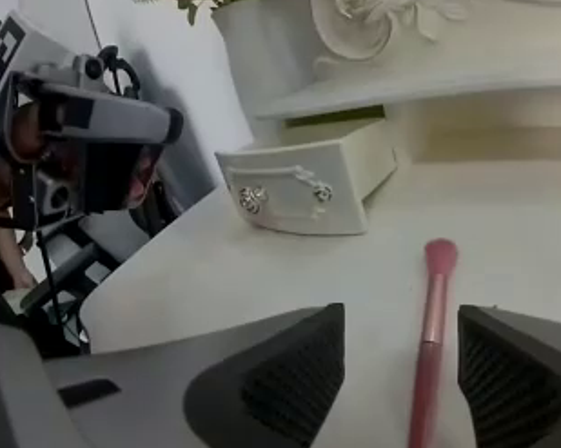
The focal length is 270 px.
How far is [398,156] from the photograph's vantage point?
0.835ft

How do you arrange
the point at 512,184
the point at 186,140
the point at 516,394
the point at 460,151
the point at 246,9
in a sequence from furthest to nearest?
the point at 186,140 > the point at 246,9 > the point at 460,151 > the point at 512,184 > the point at 516,394

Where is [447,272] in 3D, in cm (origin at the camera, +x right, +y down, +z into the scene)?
(9.2, 3.2, 13.8)

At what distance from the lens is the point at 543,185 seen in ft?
0.47

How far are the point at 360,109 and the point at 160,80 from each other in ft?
2.71

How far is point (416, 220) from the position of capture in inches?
7.50

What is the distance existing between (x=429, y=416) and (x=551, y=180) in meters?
0.20

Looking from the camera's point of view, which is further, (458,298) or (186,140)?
(186,140)

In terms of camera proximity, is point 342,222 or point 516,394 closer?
point 516,394

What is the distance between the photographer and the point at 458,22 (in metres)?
0.20

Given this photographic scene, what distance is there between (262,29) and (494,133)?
0.35 meters

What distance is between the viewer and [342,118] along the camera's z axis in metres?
0.28

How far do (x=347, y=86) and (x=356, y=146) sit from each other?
0.361 ft

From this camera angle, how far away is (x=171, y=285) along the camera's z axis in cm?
28.5

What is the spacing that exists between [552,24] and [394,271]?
0.28 m

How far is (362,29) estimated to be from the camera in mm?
279

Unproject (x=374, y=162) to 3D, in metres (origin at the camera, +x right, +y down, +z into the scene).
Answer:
(0.082, -0.055, 0.232)

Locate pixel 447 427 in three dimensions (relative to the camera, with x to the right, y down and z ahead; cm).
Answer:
(5.8, 8.8, 8.8)

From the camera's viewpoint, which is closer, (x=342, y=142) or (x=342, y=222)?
(x=342, y=142)

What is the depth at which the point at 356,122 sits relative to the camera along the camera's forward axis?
257mm

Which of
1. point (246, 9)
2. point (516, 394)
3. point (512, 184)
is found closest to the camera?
point (516, 394)

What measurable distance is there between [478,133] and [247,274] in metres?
0.28

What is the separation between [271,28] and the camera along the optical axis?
0.38 m
